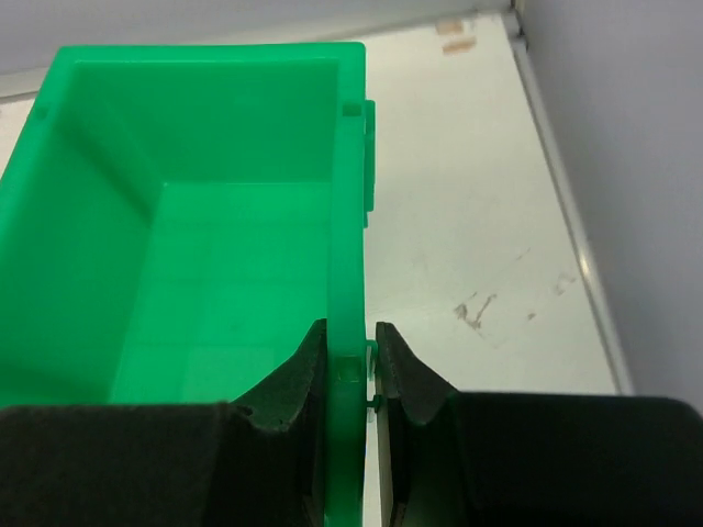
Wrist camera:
What's the extra depth of the empty green bin at pixel (198, 273) beyond the surface at (62, 294)? Around 3.7 centimetres
The surface at (237, 167) is how far from the camera? Around 21.0 centimetres
camera to the surface at (250, 113) longer than camera to the surface at (611, 318)? No
The surface at (536, 202) is how far from the camera? Around 33.1 centimetres
How far does the camera sit from the surface at (413, 47)? Around 34.9 centimetres
I'd like the distance from the camera to the surface at (582, 22). Around 28.5 centimetres
How far are the surface at (536, 202) and the empty green bin at pixel (198, 273) from each other? Around 25.4 centimetres
